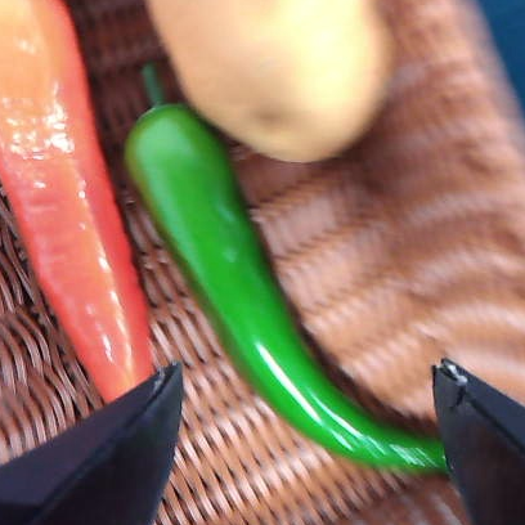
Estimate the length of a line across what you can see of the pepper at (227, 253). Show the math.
Actual size ≈ 14.2 cm
Opposite edges: (135, 127), (383, 466)
Size in the image = √((383 - 135)² + (466 - 127)²) = 420 px
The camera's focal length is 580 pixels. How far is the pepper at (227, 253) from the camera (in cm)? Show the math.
Distance from the camera = focal length · actual size / size in the image = 580 · 14.2 / 420 = 19.6 cm
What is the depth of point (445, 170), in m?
0.187
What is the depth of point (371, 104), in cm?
18.7
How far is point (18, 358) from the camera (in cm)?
19.5
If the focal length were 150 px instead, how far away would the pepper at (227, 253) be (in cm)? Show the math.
Distance from the camera = focal length · actual size / size in the image = 150 · 14.2 / 420 = 5.1 cm
